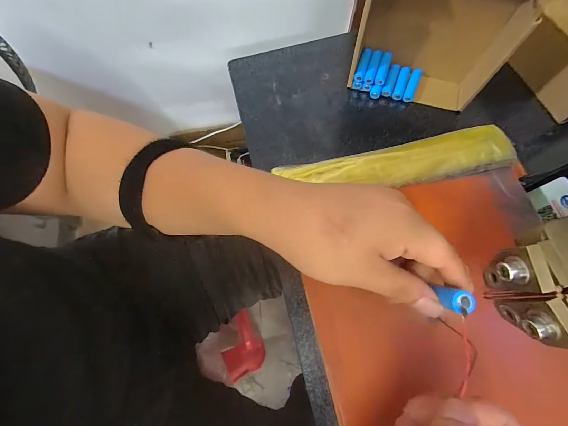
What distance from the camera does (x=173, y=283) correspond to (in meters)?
0.417

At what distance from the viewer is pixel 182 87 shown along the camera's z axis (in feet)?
2.428

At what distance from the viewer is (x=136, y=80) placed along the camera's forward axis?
0.708 meters

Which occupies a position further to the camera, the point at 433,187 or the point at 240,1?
the point at 240,1

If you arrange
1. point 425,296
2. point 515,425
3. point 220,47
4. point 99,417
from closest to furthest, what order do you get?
point 515,425
point 425,296
point 99,417
point 220,47

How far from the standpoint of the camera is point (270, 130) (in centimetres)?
39.6

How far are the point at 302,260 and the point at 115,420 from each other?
1.158 feet

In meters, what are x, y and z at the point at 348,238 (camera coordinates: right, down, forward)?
(0.038, 0.015, 0.164)

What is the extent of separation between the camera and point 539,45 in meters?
0.338

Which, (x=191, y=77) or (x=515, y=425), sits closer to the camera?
(x=515, y=425)

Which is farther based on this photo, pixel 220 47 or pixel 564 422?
pixel 220 47

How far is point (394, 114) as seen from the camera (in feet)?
1.286

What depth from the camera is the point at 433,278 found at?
0.190 meters

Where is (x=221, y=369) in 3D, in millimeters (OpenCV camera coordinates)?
(-124, 310, 547)

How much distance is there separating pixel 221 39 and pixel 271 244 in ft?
2.118

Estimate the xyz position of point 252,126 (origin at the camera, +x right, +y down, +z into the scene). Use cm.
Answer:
(-4.5, -12.5, 39.6)

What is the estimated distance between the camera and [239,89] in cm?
42.2

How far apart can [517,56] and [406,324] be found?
382 millimetres

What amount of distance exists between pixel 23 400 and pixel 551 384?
507mm

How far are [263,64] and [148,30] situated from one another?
364mm

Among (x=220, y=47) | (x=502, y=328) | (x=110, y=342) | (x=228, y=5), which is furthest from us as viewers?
(x=220, y=47)

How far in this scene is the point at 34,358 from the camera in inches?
13.30

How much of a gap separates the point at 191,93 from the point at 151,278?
55.5cm
